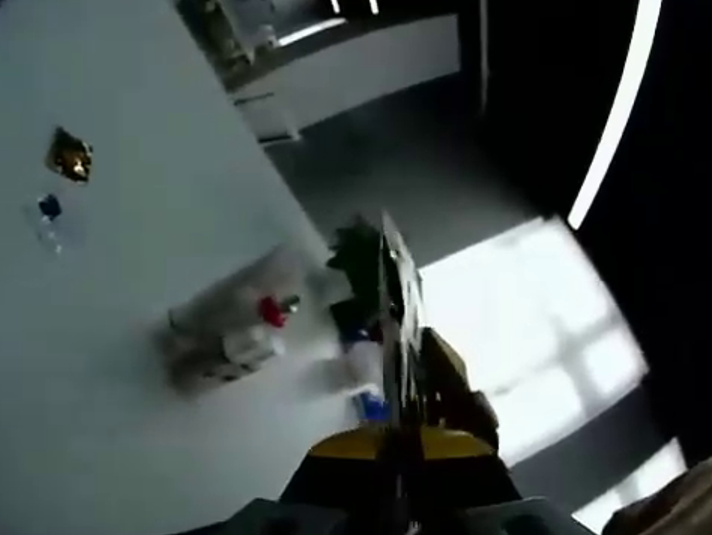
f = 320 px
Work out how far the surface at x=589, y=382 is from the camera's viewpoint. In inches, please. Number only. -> 71.0
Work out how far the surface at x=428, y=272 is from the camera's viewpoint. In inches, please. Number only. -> 102.4
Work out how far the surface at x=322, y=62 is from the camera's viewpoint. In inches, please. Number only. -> 91.8
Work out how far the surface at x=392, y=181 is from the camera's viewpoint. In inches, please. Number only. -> 119.6
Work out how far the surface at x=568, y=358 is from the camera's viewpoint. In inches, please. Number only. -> 76.7
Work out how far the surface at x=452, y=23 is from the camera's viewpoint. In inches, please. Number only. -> 86.6
